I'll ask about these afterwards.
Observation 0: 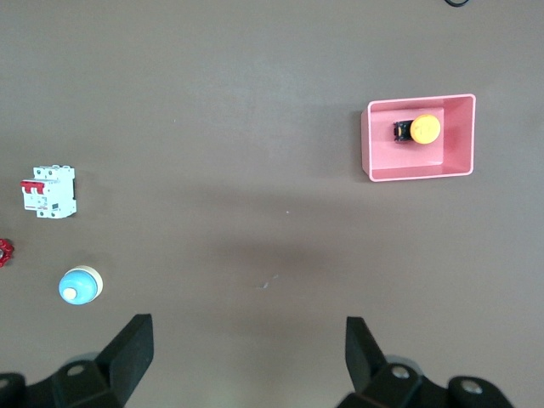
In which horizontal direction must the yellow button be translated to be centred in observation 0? left
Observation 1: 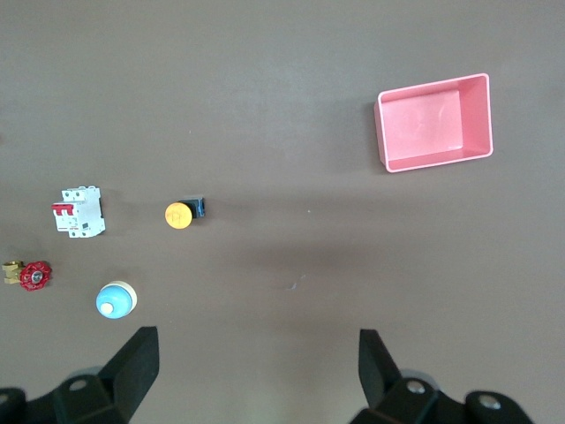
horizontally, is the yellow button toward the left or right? left
